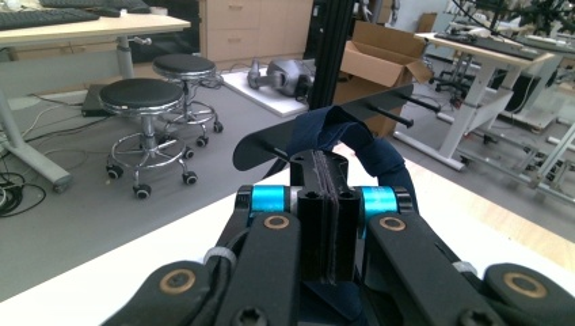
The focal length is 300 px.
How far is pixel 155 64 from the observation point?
145.6cm

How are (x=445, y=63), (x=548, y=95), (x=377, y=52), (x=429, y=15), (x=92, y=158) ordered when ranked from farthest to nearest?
1. (x=445, y=63)
2. (x=429, y=15)
3. (x=548, y=95)
4. (x=377, y=52)
5. (x=92, y=158)

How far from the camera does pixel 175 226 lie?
37.9cm

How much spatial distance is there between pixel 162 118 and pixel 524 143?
2522 millimetres

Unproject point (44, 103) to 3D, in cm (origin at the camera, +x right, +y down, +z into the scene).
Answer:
(-154.2, -37.4, 184.7)

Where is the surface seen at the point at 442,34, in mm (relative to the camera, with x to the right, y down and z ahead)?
(933, -772, 1759)

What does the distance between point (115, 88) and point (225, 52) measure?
1742mm

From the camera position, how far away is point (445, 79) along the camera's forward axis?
11.693 feet

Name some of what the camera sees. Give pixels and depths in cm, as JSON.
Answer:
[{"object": "dark blue strap", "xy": [366, 146], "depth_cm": 15.8}]

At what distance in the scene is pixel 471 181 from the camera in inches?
71.65

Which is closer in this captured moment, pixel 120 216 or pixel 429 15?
pixel 120 216

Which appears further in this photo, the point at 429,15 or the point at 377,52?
the point at 429,15

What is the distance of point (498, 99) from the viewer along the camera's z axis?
1.989 metres

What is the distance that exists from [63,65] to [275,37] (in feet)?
6.962

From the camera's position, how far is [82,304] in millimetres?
281

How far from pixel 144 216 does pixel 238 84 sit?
1.602 meters

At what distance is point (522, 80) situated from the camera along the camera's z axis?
8.687 feet

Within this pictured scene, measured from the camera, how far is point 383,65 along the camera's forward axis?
1770 mm
